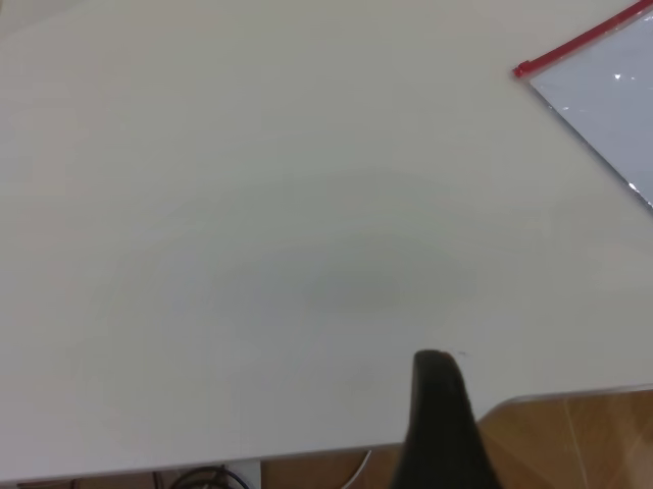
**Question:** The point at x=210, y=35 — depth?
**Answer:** Roughly 23 inches from the viewpoint.

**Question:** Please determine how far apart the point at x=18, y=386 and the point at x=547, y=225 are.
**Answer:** Best guess: 16 inches.

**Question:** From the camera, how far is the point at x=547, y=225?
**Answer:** That's 20 inches.

